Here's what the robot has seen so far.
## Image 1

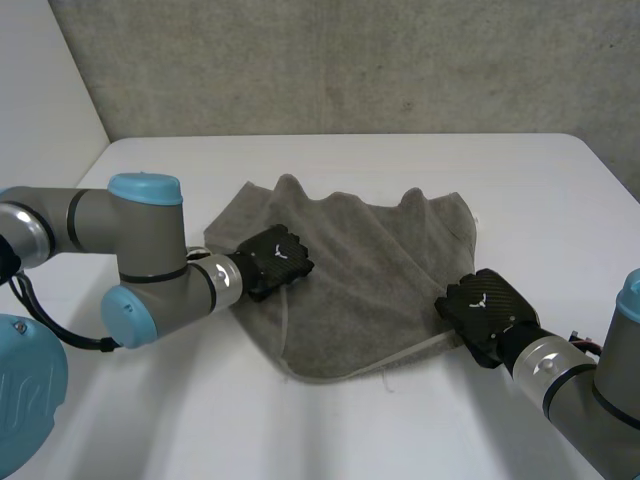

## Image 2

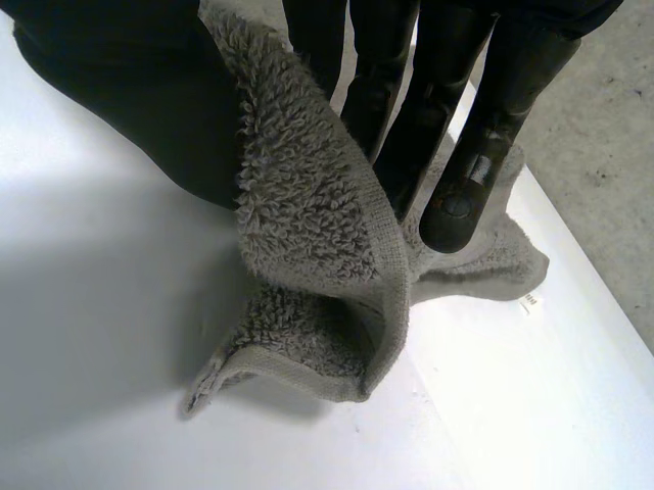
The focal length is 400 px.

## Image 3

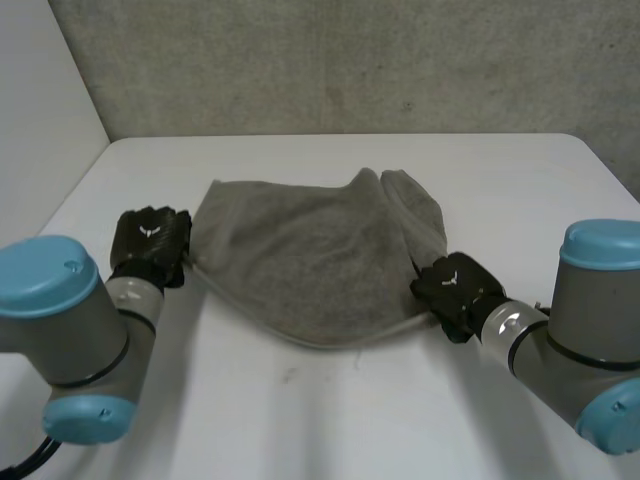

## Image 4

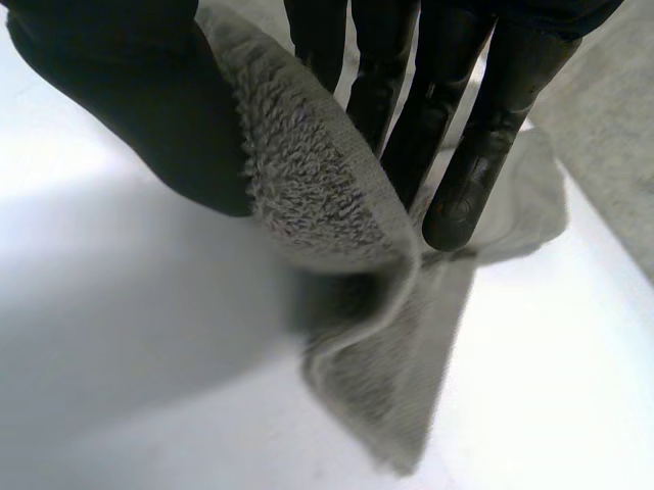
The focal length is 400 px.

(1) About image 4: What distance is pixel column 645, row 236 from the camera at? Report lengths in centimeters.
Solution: Approx. 54.1 centimeters
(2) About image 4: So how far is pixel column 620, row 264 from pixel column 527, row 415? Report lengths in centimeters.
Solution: Approx. 34.4 centimeters
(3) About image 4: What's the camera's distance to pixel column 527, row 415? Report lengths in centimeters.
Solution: Approx. 25.5 centimeters
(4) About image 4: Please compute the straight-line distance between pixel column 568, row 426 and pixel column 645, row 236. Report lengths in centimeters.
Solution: Approx. 40.7 centimeters
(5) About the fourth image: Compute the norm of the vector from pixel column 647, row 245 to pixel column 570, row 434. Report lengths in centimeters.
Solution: Approx. 40.9 centimeters
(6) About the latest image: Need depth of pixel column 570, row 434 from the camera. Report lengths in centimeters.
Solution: Approx. 26.5 centimeters
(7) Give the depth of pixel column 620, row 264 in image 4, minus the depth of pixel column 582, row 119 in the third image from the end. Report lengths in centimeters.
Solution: -10.5 centimeters
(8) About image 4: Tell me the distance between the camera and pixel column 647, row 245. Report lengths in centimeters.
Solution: Approx. 54.1 centimeters
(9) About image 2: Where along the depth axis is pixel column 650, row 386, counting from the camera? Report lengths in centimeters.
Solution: Approx. 46.4 centimeters
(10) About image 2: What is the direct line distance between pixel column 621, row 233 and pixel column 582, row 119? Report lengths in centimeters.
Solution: Approx. 17.9 centimeters
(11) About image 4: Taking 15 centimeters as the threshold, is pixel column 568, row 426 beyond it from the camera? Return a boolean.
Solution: True
